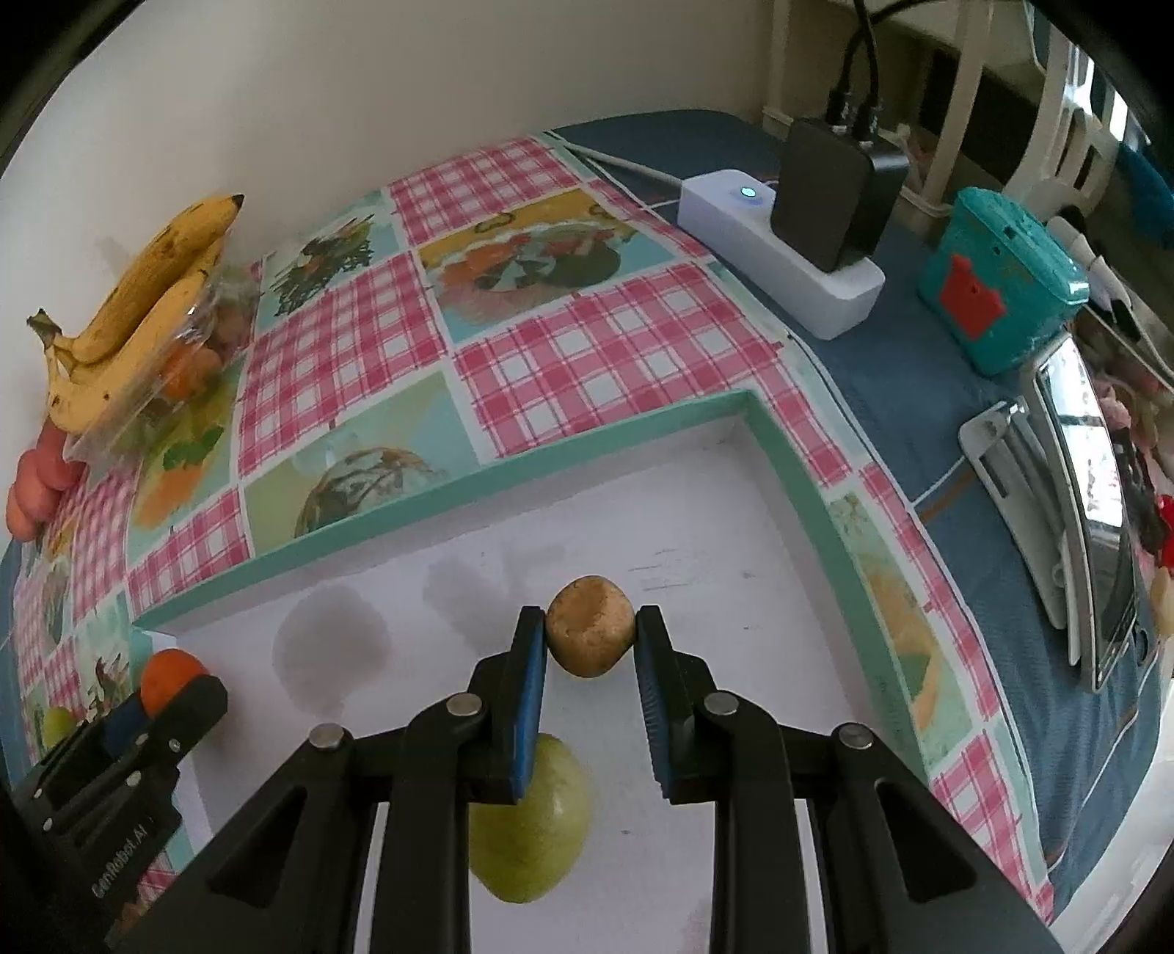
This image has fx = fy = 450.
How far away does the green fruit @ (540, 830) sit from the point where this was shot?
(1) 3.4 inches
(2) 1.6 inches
(1) 3.4 inches

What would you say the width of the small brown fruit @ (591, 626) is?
1.0 inches

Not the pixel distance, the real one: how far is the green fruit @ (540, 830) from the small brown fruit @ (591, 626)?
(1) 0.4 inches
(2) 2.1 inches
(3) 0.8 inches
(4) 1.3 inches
(2) 2.1 inches

